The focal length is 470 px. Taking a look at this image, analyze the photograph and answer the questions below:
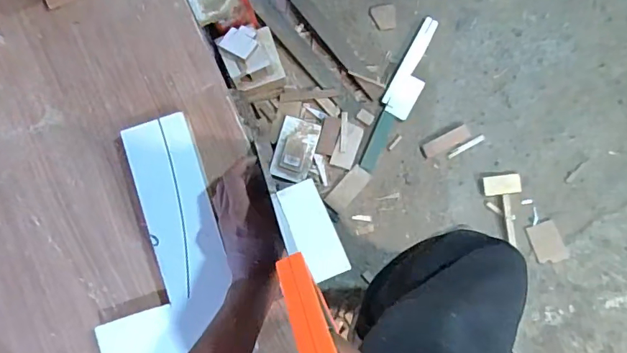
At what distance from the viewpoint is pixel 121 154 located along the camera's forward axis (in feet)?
1.82

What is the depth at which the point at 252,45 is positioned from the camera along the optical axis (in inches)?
44.77

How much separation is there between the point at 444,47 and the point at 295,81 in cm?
40.7

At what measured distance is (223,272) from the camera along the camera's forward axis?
0.54 m

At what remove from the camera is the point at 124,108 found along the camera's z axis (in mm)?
562

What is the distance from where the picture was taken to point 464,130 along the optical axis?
1258 mm

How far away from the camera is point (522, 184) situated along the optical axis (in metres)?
1.24

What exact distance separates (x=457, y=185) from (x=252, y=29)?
2.191 ft

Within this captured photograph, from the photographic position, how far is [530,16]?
1.24 meters

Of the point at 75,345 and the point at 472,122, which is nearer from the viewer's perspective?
the point at 75,345

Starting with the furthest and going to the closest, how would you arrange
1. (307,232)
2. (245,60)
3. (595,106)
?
(595,106) > (245,60) > (307,232)

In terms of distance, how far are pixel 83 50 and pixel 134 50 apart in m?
0.06

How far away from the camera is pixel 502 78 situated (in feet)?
4.12

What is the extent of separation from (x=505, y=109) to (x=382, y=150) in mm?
345

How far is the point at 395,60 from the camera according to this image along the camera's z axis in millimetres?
1271

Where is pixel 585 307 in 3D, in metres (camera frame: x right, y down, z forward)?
(0.701, 0.338, 1.205)

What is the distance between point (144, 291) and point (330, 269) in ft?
0.72

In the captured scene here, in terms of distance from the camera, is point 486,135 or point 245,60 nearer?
point 245,60

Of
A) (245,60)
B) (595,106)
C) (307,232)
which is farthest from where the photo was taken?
(595,106)

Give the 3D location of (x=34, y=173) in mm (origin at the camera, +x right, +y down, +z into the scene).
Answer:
(-335, -4, 563)

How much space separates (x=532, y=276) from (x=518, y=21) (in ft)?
2.21

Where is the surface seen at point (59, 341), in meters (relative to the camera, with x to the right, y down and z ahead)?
(-0.301, 0.195, 0.555)

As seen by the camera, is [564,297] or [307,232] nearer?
[307,232]
